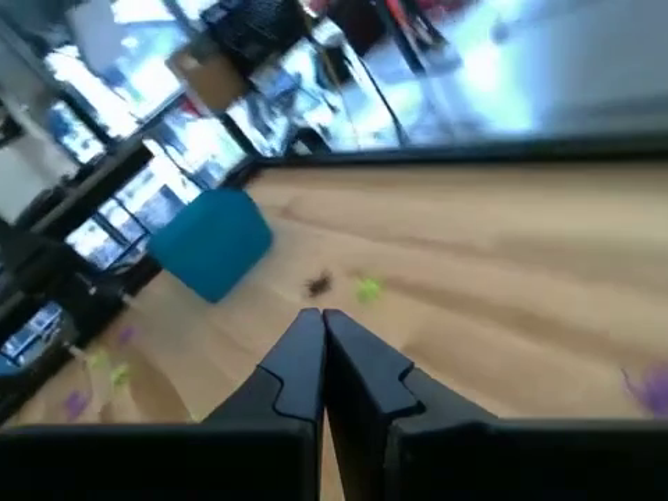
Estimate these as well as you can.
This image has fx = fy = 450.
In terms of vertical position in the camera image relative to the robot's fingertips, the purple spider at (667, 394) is further down.
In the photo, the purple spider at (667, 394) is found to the right of the gripper.
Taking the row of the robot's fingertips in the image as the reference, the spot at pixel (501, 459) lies below it.
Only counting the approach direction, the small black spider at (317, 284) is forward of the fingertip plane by 28.3 cm.
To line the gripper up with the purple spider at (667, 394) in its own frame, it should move 15.2 cm to the right and 6.9 cm down.
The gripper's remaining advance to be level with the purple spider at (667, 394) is 6.1 cm.
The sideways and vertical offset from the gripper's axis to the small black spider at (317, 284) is 1.9 cm to the right and 12.0 cm down.
